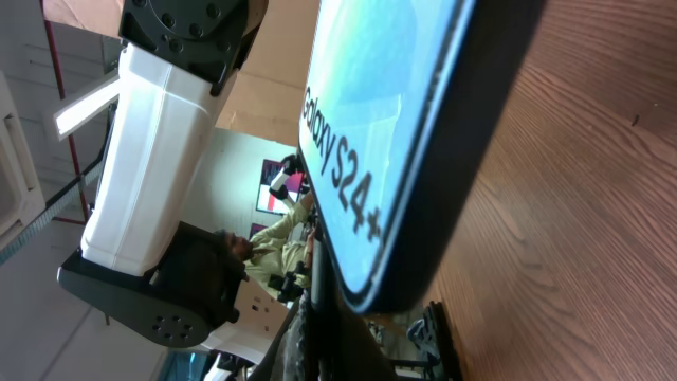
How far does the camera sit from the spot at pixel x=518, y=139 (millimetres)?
452 millimetres
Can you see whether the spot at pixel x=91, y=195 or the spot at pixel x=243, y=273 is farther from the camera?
the spot at pixel x=91, y=195
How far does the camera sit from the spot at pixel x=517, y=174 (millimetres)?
438 millimetres
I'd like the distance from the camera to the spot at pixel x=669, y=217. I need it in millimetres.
258 millimetres
